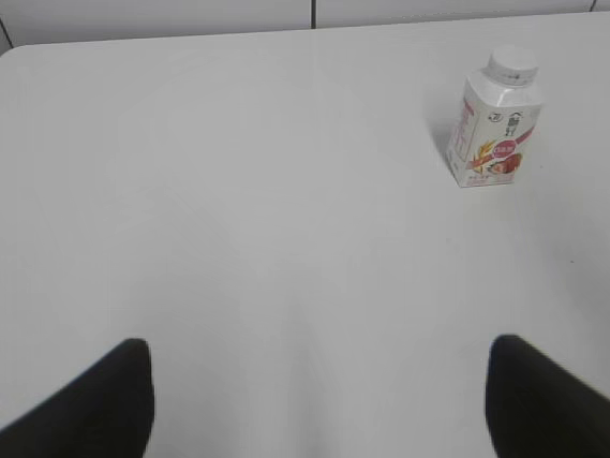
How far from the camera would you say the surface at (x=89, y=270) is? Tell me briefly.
44.0 cm or so.
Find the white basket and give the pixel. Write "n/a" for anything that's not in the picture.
n/a
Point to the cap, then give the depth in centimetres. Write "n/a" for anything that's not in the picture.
(x=511, y=62), 40.2 cm
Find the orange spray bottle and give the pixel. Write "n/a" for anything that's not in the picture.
n/a
